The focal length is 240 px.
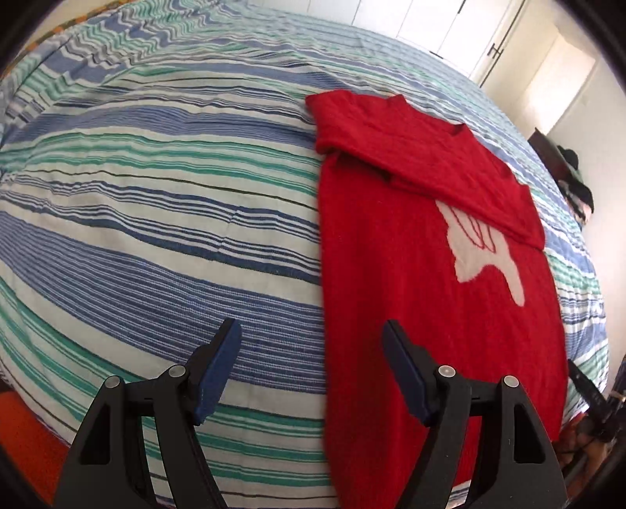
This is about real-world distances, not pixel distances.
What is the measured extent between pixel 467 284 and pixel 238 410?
18.6cm

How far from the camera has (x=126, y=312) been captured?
109mm

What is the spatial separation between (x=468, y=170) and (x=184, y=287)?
0.344m

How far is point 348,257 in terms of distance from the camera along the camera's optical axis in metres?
0.156

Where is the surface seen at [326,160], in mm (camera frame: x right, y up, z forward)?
(14, 84, 196)

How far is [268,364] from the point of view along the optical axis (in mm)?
118

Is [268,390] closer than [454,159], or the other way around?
[268,390]

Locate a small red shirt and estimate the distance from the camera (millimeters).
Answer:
[423,313], 146 millimeters

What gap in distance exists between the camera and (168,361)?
10.4cm

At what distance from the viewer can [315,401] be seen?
11.3 centimetres

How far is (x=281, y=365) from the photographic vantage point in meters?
0.119

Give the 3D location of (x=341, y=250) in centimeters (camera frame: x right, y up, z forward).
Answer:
(2.0, 0.5, 15.7)

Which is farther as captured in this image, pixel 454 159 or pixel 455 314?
pixel 454 159

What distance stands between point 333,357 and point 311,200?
0.113m

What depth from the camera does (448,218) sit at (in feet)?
0.650

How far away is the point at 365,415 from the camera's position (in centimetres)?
11.0

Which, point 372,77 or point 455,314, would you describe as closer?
point 455,314

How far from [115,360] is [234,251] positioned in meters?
0.102
